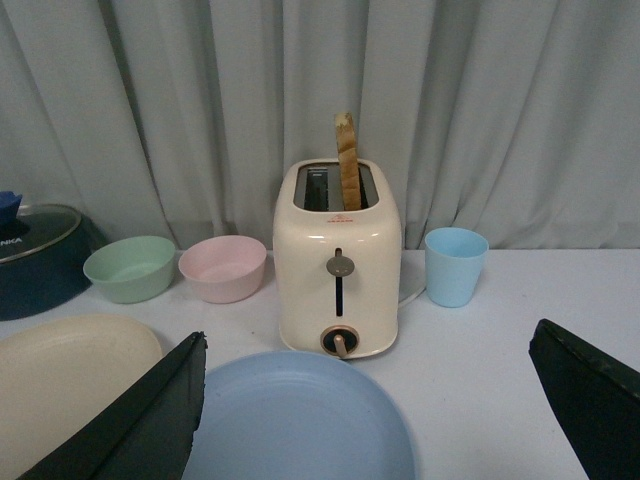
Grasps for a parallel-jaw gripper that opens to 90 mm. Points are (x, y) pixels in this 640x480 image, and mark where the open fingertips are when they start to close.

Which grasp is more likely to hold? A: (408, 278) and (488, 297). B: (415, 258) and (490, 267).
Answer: B

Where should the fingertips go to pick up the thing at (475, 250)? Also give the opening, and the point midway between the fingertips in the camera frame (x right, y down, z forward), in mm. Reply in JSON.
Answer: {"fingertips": [[416, 254], [490, 268]], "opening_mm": 90, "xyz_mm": [166, 20, 498]}

